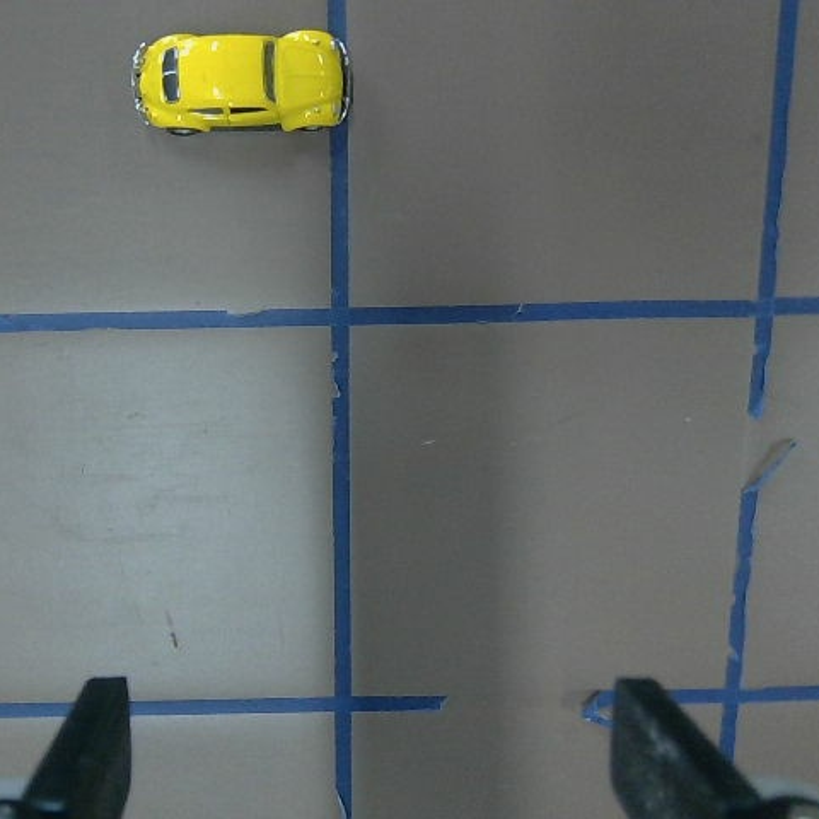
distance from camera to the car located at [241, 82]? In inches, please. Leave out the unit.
15.7
